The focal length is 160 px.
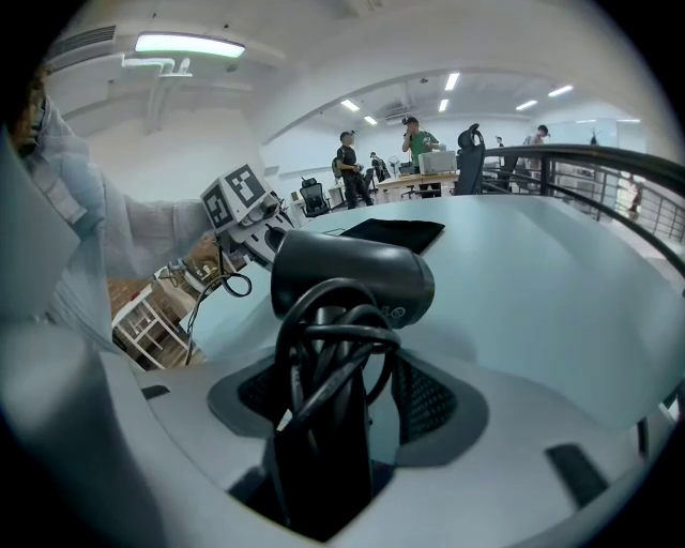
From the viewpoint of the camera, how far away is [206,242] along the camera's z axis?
2.17 meters

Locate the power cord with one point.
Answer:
(333,344)

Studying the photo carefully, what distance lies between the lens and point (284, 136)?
304.8 cm

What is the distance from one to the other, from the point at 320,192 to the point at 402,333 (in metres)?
3.67

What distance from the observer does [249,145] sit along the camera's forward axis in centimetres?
243.6

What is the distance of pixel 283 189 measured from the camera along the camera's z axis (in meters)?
3.38

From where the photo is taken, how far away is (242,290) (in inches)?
14.07

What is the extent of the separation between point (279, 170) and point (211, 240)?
6.953ft

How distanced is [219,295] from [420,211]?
666 mm

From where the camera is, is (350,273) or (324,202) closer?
(350,273)

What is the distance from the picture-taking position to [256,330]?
8.96 inches

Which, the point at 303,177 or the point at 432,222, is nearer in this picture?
the point at 432,222

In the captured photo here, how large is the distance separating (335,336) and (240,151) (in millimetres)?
3749

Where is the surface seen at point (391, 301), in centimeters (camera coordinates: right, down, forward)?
(3.2, 2.1, 10.6)

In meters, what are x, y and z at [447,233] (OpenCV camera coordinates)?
(0.234, -0.084, 0.324)

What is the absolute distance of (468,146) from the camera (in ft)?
2.65

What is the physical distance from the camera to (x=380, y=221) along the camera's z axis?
465 millimetres

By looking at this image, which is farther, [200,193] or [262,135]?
[262,135]
